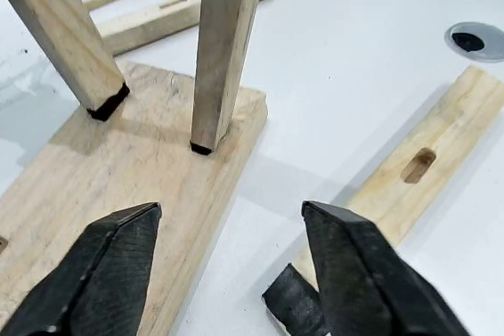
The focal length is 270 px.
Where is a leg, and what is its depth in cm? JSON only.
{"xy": [46, 2], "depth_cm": 15.0}
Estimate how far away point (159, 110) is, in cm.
19.8
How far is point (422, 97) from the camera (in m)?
0.210
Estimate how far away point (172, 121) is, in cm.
19.2
